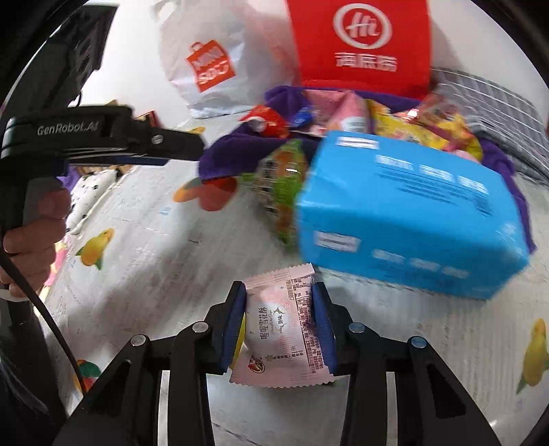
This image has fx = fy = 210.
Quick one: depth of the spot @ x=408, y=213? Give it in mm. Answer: 87 mm
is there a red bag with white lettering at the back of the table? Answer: yes, a red bag with white lettering is standing at the back.
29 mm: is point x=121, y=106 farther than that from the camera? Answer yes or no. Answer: Yes
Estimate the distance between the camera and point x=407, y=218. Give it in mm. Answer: 86 mm
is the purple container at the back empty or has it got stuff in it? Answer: filled with colourful packets
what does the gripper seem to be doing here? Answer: it seems to be picking up or putting down a small packet, maybe sorting snacks on a table.
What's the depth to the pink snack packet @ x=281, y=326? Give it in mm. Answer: 98 mm
